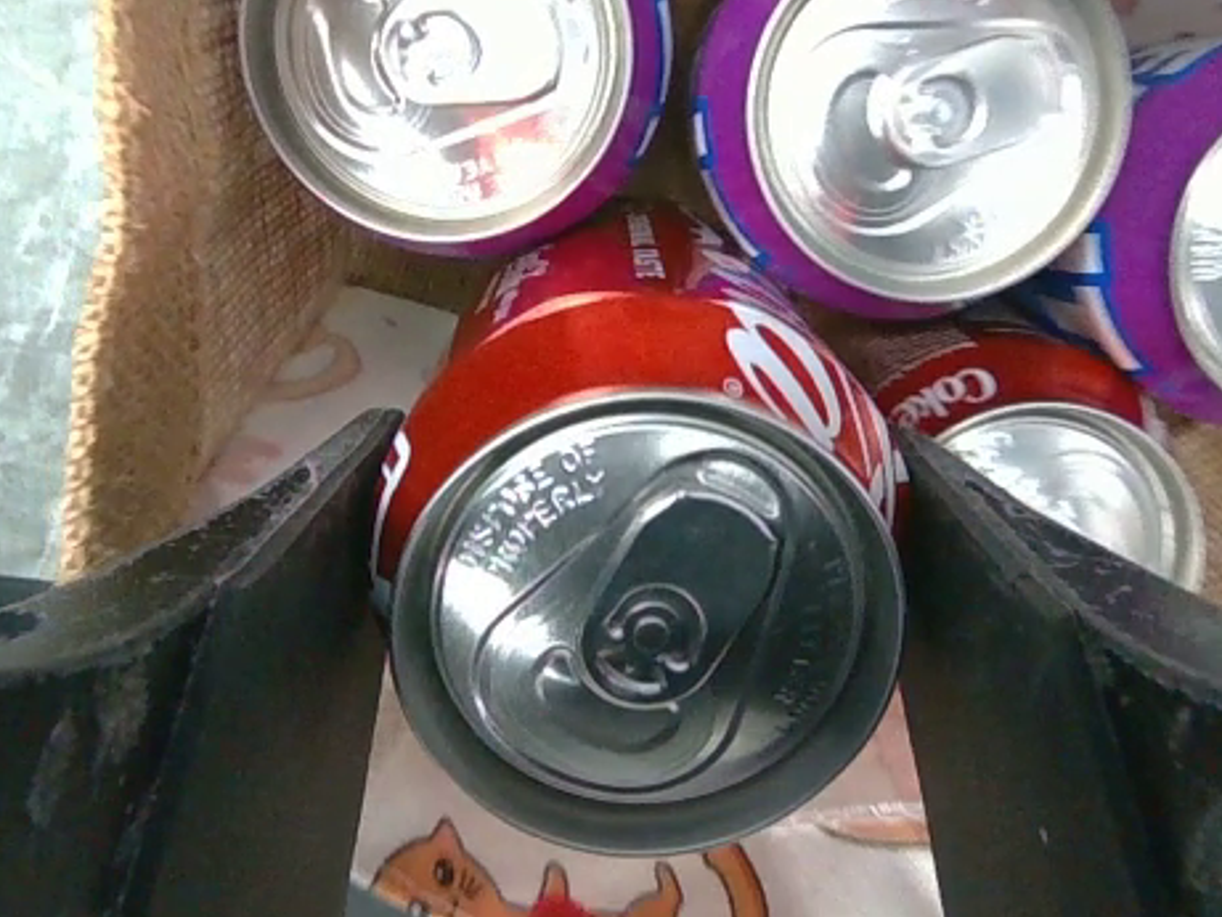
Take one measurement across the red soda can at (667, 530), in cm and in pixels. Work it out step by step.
Actual size ≈ 5.0 cm
Endpoints: (377, 530), (889, 530)
Size in the image = 889 - 377 = 512 px
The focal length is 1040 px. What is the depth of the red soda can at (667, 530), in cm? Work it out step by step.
Distance from the camera = focal length * actual size / size in the image = 1040 * 5.0 / 512 = 10.2 cm
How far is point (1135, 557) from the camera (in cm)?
16.3
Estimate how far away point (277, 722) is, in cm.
6.9
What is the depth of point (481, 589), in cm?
9.9
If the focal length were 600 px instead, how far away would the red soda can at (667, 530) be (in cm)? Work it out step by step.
Distance from the camera = focal length * actual size / size in the image = 600 * 5.0 / 512 = 5.9 cm
